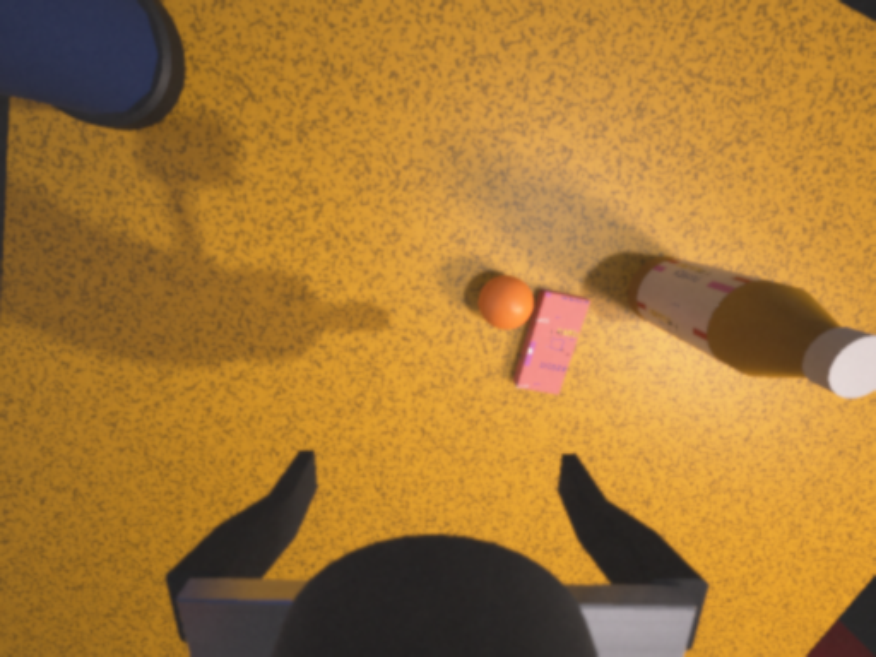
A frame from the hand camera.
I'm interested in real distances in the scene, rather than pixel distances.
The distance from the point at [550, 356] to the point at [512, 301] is 2.8 in.
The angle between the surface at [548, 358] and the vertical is 90 degrees.
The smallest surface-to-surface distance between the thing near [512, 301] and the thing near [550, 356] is 0.4 in.
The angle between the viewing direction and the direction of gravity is 19 degrees.
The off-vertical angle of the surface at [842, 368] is 89 degrees.
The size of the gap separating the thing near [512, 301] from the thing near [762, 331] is 3.3 in.
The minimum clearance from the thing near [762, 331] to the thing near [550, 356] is 1.4 in.
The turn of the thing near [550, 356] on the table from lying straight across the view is 78 degrees.
